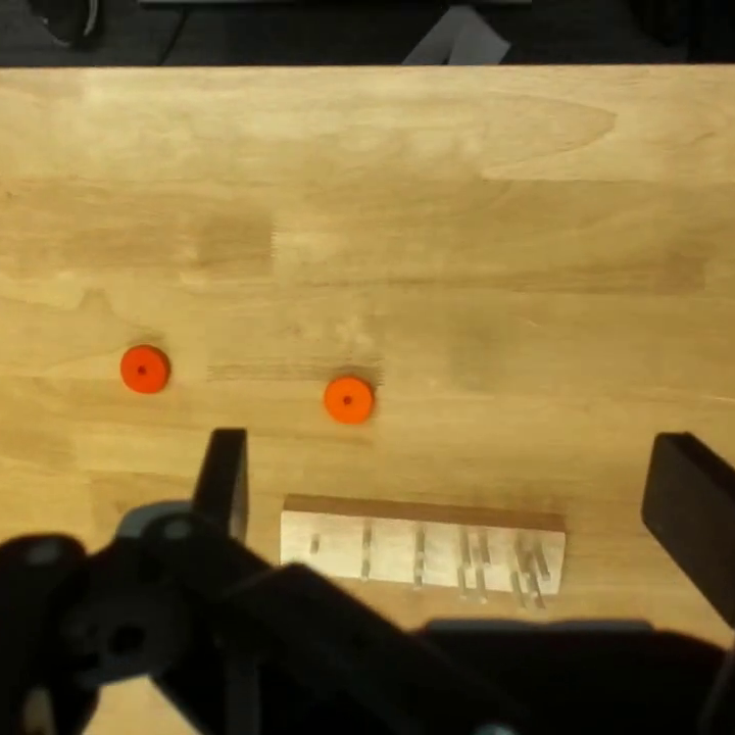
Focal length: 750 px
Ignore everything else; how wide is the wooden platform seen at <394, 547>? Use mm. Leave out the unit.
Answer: 67
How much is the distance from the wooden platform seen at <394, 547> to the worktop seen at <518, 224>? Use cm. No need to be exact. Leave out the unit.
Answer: 26
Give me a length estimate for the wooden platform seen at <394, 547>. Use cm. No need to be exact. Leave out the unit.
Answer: 22
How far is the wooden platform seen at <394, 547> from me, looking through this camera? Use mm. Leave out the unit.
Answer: 580
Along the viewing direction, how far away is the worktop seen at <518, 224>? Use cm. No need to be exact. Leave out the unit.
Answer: 51
